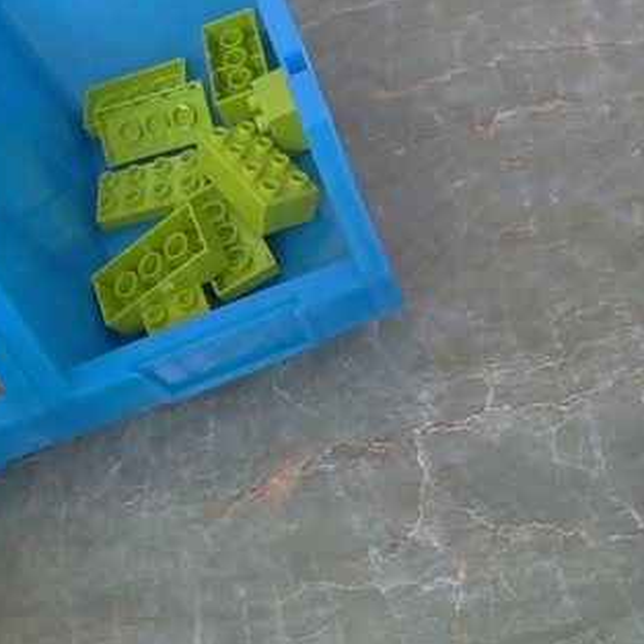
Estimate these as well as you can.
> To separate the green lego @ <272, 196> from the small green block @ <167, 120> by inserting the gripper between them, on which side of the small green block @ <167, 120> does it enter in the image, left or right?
Right
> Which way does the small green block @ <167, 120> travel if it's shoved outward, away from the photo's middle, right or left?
Left
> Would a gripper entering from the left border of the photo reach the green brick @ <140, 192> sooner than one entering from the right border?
Yes
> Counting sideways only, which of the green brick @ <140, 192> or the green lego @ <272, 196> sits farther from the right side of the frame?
The green brick
